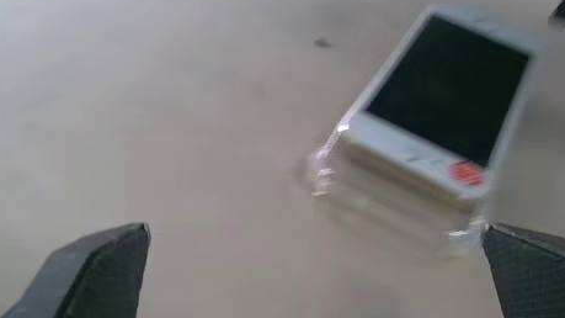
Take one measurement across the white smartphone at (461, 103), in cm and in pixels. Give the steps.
Actual size ≈ 5.6 cm
Opposite edges: (383, 68), (515, 127)
Size in pixels = √((515 - 383)² + (127 - 68)²) = 145 px
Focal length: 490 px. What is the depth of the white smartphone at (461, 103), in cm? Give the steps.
Distance = focal length · actual size / size in pixels = 490 · 5.6 / 145 = 18.9 cm
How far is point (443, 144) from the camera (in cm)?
17.5
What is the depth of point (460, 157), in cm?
17.2
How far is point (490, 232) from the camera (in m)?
0.097
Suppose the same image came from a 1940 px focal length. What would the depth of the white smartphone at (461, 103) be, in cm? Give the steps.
Distance = focal length · actual size / size in pixels = 1940 · 5.6 / 145 = 74.9 cm
